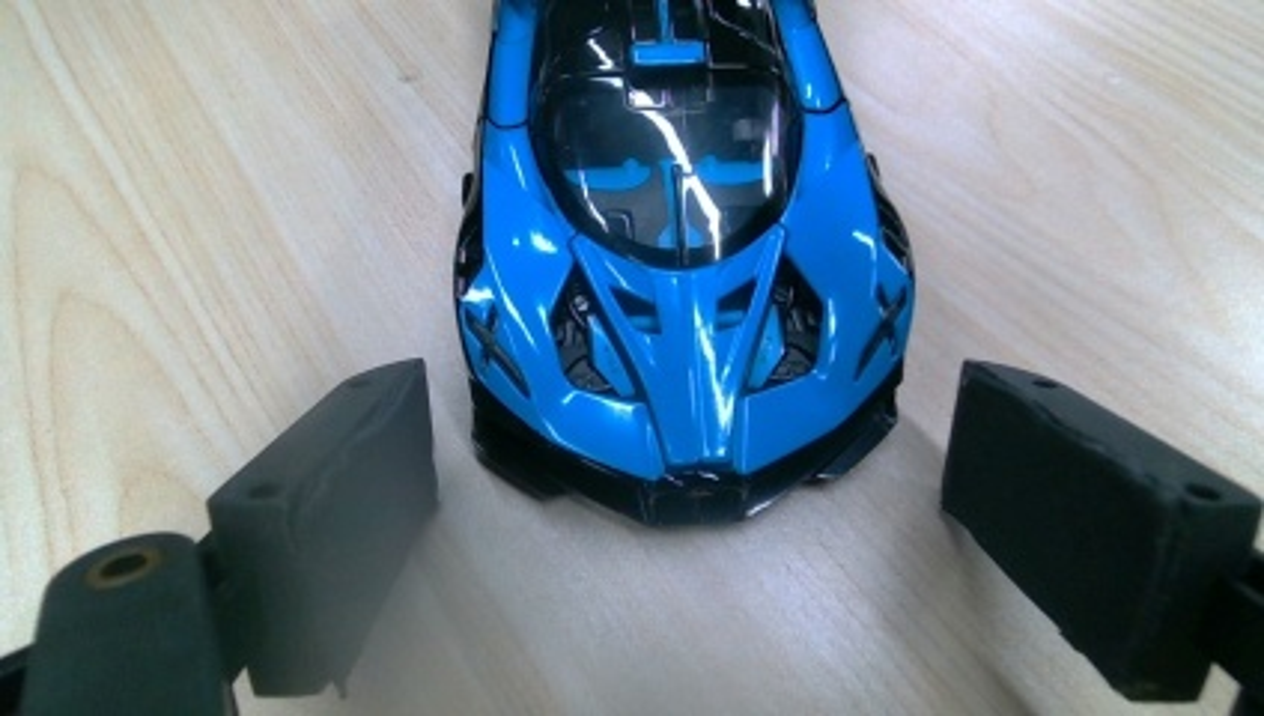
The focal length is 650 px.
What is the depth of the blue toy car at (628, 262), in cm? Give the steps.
Actual size ≈ 6.7 cm
Endpoints: (454, 262), (910, 262)
Size in the image = 910 − 454 = 456 px
Distance = focal length × actual size ÷ size in the image = 650 × 6.7 ÷ 456 = 9.6 cm
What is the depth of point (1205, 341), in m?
0.114
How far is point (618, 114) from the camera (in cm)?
10.5
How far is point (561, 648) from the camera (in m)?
0.092
